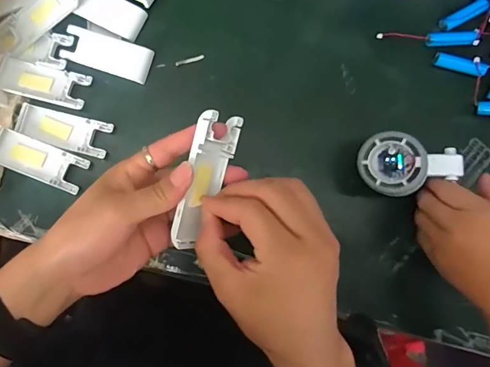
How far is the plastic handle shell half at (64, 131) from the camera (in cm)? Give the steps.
Edges: (14, 129), (106, 152)
Physical span ≈ 10.3 cm
Span in pixels = √((106 - 14)² + (152 - 129)²) = 95 px
Focal length ≈ 390 px
Depth = focal length × physical span / span in pixels = 390 × 10.3 / 95 = 42.3 cm
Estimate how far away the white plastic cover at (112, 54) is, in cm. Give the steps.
Edges: (66, 31), (153, 58)
Physical span ≈ 10.1 cm
Span in pixels = √((153 - 66)² + (58 - 31)²) = 91 px
Depth = focal length × physical span / span in pixels = 390 × 10.1 / 91 = 43.3 cm
